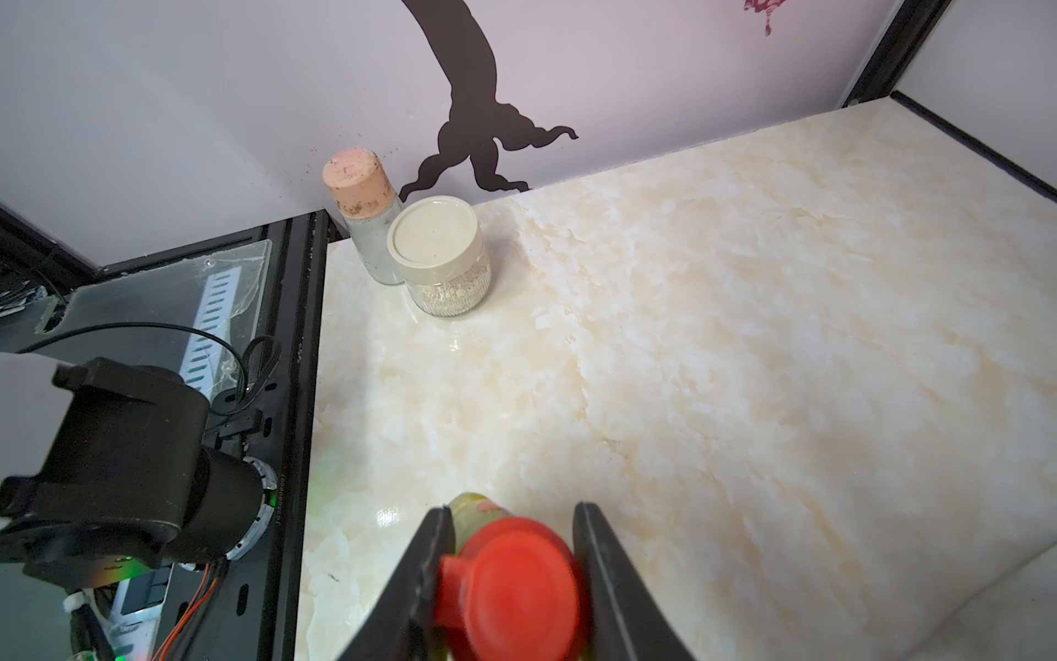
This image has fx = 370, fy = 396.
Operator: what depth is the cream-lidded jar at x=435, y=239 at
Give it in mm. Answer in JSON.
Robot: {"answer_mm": 307}
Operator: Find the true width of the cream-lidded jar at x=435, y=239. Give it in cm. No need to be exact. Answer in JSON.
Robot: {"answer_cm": 7}
